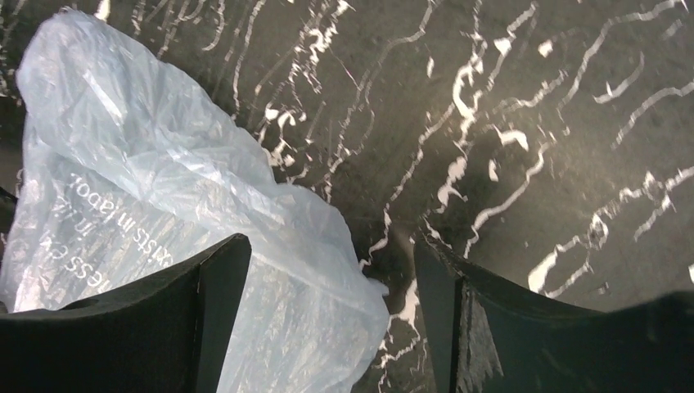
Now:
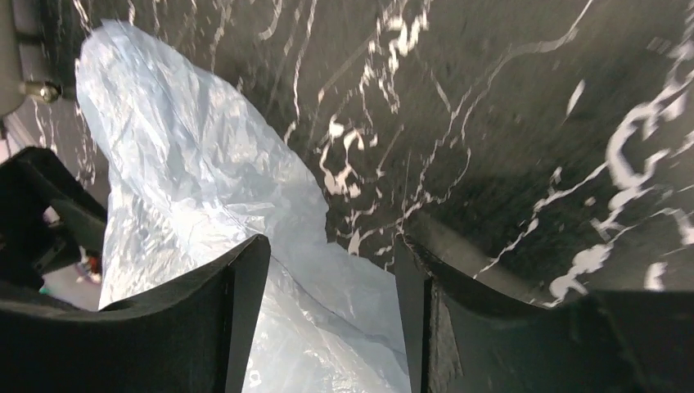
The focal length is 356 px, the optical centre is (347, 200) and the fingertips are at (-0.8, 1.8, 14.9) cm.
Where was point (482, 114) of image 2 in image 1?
[377, 85]
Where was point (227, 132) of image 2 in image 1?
[182, 108]
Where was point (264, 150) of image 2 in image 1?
[218, 120]
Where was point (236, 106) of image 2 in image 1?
[191, 89]
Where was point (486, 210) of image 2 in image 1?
[389, 150]
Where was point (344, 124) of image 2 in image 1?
[278, 108]
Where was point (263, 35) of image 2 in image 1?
[206, 49]
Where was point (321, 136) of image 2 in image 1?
[258, 121]
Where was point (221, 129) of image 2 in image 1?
[176, 105]
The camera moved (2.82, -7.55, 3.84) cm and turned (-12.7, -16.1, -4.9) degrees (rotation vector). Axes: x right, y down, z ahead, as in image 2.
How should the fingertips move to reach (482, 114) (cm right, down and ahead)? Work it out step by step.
Match in image 1: (377, 85)
Lens distortion: small
Corrected for the turn = (377, 85) rotated by (12.7, 16.1, 4.9) degrees = (509, -16)
Disparity in y = -16 − 114 = -130 px
Pixels from centre = -16 − 200 = -216 px
Depth = (focal length × move down − pixels from centre × move ahead) ÷ disparity = (356 × (-7.55) − (-216) × 3.84) ÷ (-130) = (-2687.8 − (-829.44)) ÷ (-130) = -1858.36 ÷ (-130) = 14.3 cm
Right of the camera = (x − centre x) × depth ÷ focal length = (482 − 347) × 14.3 ÷ 356 = 5.4 cm
Down from the camera = (y − centre y) × depth ÷ focal length = (114 − 200) × 14.3 ÷ 356 = -3.5 cm
From the fingertips = (right, down, depth) − fingertips = (5.4, -3.5, 14.3) − (-0.8, 1.8, 14.9) = (6.2, -5.3, -0.6) cm
Between the fingers? no
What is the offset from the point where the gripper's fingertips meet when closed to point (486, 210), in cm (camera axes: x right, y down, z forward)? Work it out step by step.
Match in image 1: (389, 150)
Lens distortion: small
Corrected for the turn = (389, 150) rotated by (12.7, 16.1, 4.9) degrees = (512, 66)
Disparity in y = 66 − 210 = -144 px
Pixels from centre = 66 − 200 = -134 px
Depth = (focal length × move down − pixels from centre × move ahead) ÷ disparity = (356 × (-7.55) − (-134) × 3.84) ÷ (-144) = (-2687.8 − (-514.56)) ÷ (-144) = -2173.24 ÷ (-144) = 15.1 cm
Right of the camera = (x − centre x) × depth ÷ focal length = (486 − 347) × 15.1 ÷ 356 = 5.9 cm
Down from the camera = (y − centre y) × depth ÷ focal length = (210 − 200) × 15.1 ÷ 356 = 0.4 cm
From the fingertips = (right, down, depth) − fingertips = (5.9, 0.4, 15.1) − (-0.8, 1.8, 14.9) = (6.7, -1.4, 0.2) cm
Between the fingers? no
